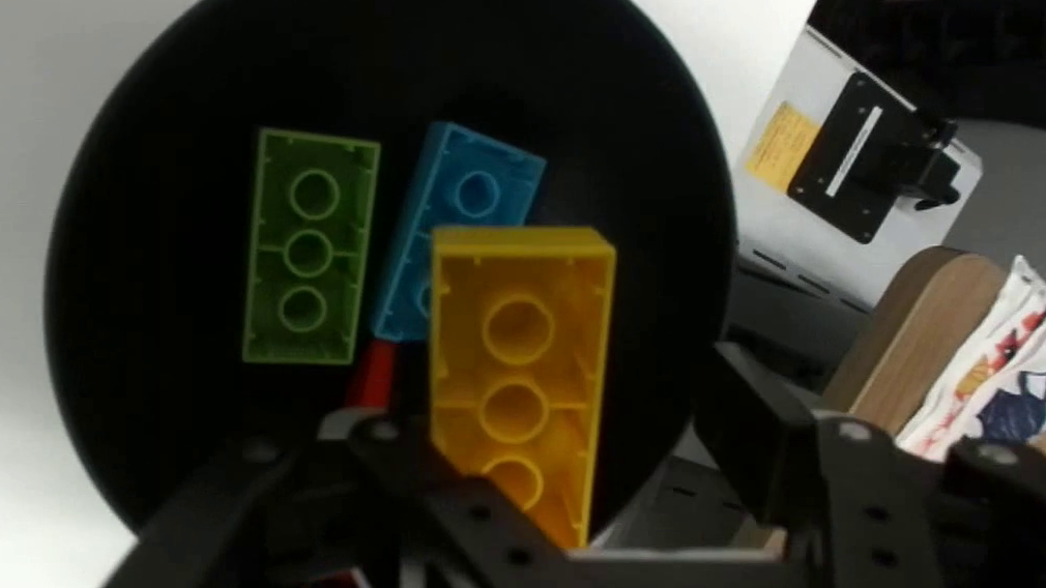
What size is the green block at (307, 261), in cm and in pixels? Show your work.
Real span ~ 6.3 cm
Endpoints: (298, 362), (320, 136)
Apparent span = sqrt((320 - 298)**2 + (362 - 136)**2) = 227 px
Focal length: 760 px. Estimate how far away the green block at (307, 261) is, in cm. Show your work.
Depth = focal length * real span / apparent span = 760 * 6.3 / 227 = 21.1 cm
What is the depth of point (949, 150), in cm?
75.5
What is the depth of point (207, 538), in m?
0.095
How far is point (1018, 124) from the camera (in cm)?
105.3
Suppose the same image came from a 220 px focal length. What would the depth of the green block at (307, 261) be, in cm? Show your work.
Depth = focal length * real span / apparent span = 220 * 6.3 / 227 = 6.1 cm
